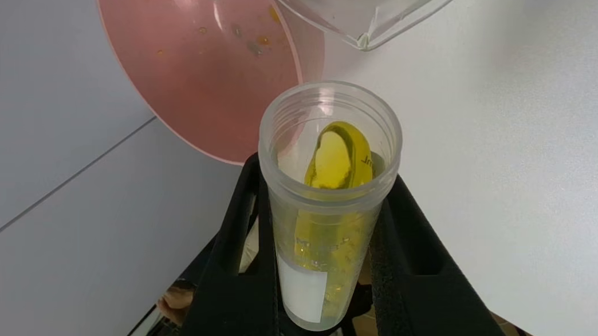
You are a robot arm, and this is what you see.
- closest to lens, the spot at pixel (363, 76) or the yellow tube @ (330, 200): The yellow tube @ (330, 200)
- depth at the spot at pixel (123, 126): 383 millimetres
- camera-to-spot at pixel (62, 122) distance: 313 millimetres
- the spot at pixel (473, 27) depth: 197 millimetres
